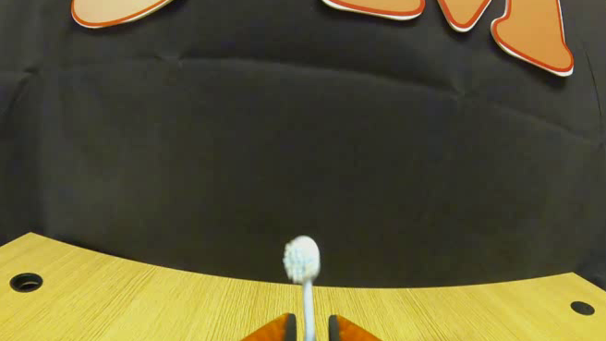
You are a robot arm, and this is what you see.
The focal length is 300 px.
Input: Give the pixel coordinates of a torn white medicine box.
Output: I don't see any torn white medicine box in this image.
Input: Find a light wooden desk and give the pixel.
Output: x=106, y=330
